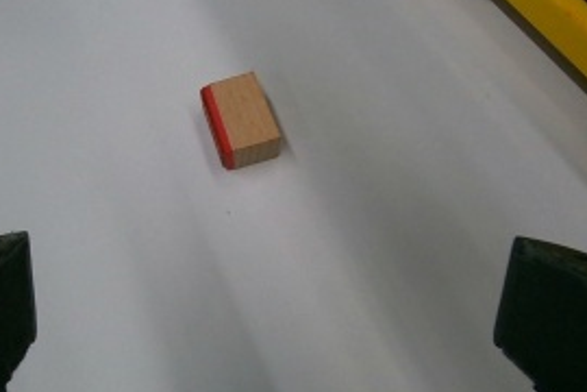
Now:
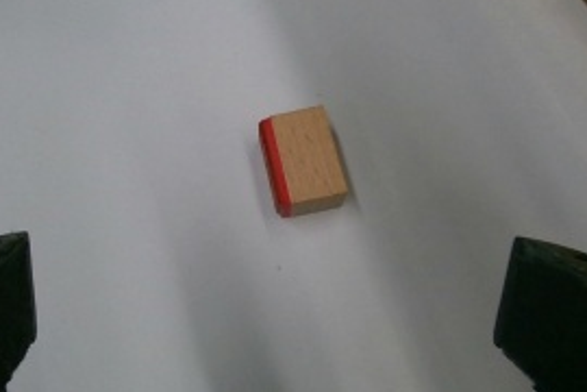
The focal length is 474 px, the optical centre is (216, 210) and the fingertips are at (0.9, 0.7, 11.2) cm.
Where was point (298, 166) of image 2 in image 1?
[237, 120]
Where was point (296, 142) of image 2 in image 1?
[233, 102]
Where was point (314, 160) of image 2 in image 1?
[249, 114]
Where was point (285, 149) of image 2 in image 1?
[225, 108]
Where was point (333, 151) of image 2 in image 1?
[265, 106]
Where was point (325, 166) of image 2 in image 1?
[259, 118]
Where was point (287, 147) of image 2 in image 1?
[226, 106]
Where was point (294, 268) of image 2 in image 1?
[242, 211]
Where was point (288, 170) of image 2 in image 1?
[228, 125]
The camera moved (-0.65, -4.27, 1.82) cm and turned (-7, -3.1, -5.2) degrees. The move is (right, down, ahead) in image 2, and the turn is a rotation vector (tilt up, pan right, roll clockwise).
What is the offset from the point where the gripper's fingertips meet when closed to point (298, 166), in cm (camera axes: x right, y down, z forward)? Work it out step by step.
Match in image 1: (237, 120)
Lens distortion: small
With the camera's turn undone = (237, 120) rotated by (7, 3.1, 5.2) degrees = (275, 61)
Disparity in y = 61 − 166 = -105 px
Pixels from centre = 61 − 210 = -149 px
Depth = (focal length × move down − pixels from centre × move ahead) ÷ disparity = (474 × (-4.27) − (-149) × 1.82) ÷ (-105) = (-2023.98 − (-271.18)) ÷ (-105) = -1752.8 ÷ (-105) = 16.7 cm
Right of the camera = (x − centre x) × depth ÷ focal length = (298 − 216) × 16.7 ÷ 474 = 2.9 cm
Down from the camera = (y − centre y) × depth ÷ focal length = (166 − 210) × 16.7 ÷ 474 = -1.6 cm
From the fingertips = (right, down, depth) − fingertips = (2.9, -1.6, 16.7) − (0.9, 0.7, 11.2) = (2.0, -2.3, 5.5) cm
Between the fingers? no
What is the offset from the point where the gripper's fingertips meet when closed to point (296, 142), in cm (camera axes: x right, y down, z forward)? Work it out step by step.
Match in image 1: (233, 102)
Lens distortion: small
With the camera's turn undone = (233, 102) rotated by (7, 3.1, 5.2) degrees = (273, 42)
Disparity in y = 42 − 142 = -100 px
Pixels from centre = 42 − 210 = -168 px
Depth = (focal length × move down − pixels from centre × move ahead) ÷ disparity = (474 × (-4.27) − (-168) × 1.82) ÷ (-100) = (-2023.98 − (-305.76)) ÷ (-100) = -1718.22 ÷ (-100) = 17.2 cm
Right of the camera = (x − centre x) × depth ÷ focal length = (296 − 216) × 17.2 ÷ 474 = 2.9 cm
Down from the camera = (y − centre y) × depth ÷ focal length = (142 − 210) × 17.2 ÷ 474 = -2.5 cm
From the fingertips = (right, down, depth) − fingertips = (2.9, -2.5, 17.2) − (0.9, 0.7, 11.2) = (2.0, -3.2, 6.0) cm
Between the fingers? no
